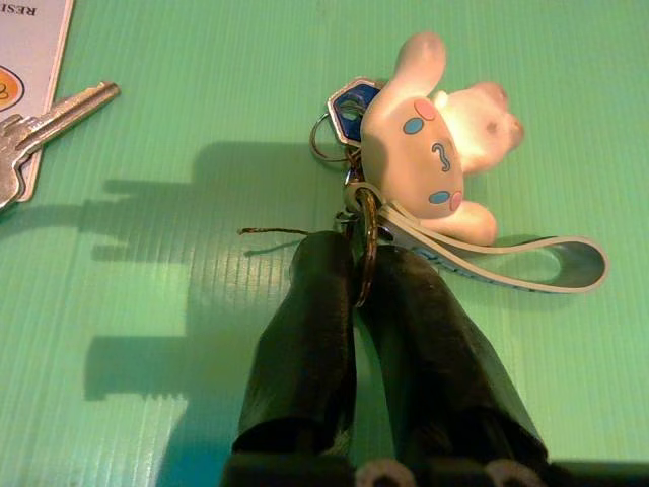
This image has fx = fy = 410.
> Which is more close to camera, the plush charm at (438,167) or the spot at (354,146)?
the plush charm at (438,167)
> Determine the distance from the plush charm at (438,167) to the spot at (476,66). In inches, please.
about 2.9 inches
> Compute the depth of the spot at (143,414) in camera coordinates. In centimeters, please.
about 10.4 centimeters
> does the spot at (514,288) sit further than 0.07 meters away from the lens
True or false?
true
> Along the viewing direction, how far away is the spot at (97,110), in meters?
about 0.129 meters
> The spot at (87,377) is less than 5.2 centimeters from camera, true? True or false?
false
